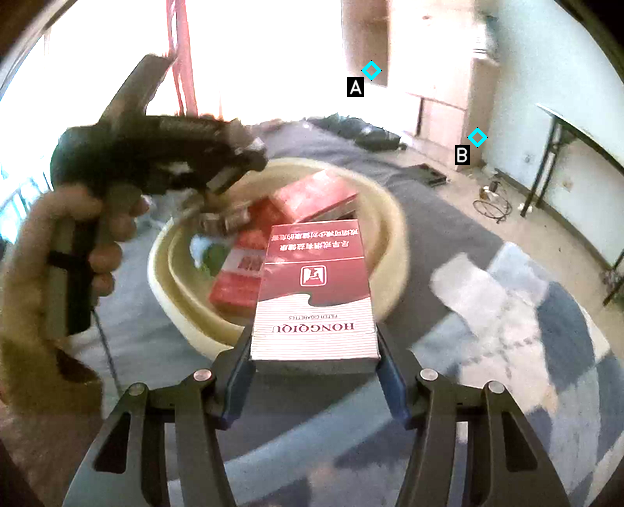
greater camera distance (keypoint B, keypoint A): keypoint A
